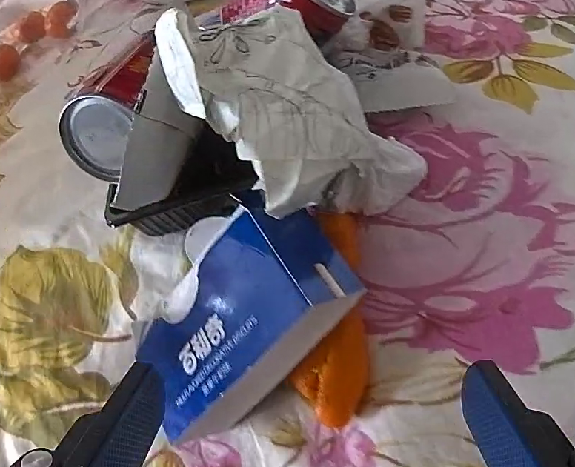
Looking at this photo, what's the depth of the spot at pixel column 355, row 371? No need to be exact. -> 0.16 metres from the camera.
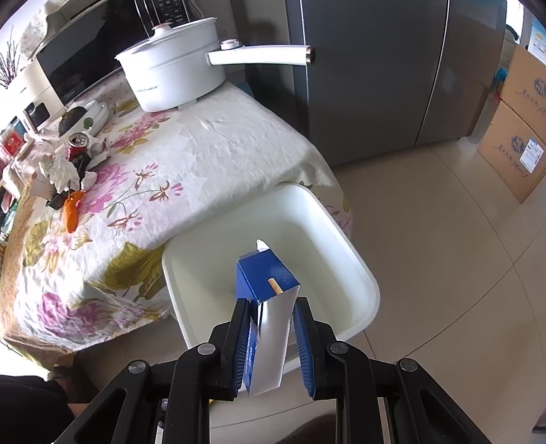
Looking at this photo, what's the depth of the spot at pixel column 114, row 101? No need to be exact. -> 0.54 metres from the camera.
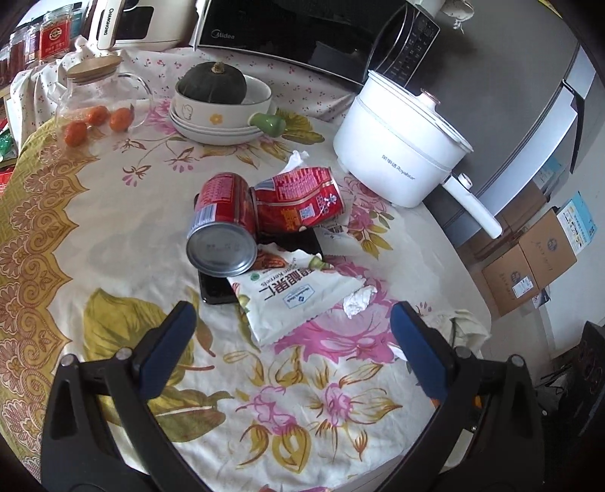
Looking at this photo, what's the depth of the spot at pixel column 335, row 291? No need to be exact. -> 0.15 metres from the camera.
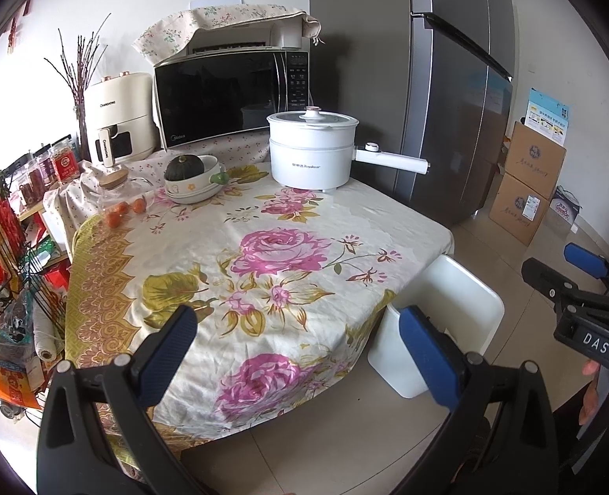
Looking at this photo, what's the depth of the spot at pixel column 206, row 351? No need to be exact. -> 0.27 metres from the camera.
